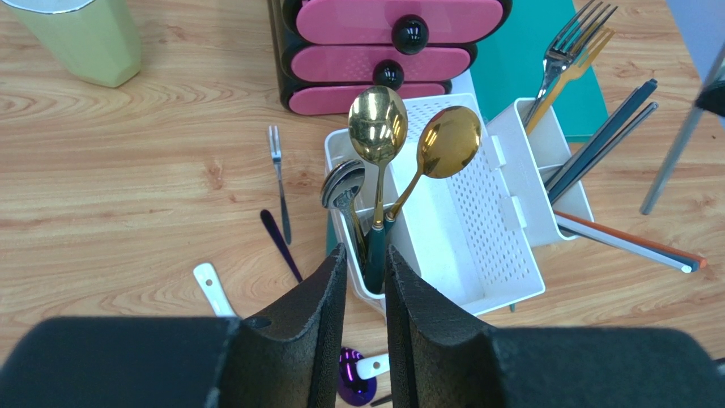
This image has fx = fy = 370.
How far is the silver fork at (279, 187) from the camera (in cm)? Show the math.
Real span ≈ 13.4 cm
Edges: (272, 125), (287, 243)
Apparent span = sqrt((287 - 272)^2 + (243 - 125)^2) = 119 px
Depth = focal length * real span / apparent span = 370 * 13.4 / 119 = 41.7 cm
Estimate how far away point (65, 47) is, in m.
0.308
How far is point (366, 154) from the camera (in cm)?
22.9
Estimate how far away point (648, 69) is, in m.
0.599
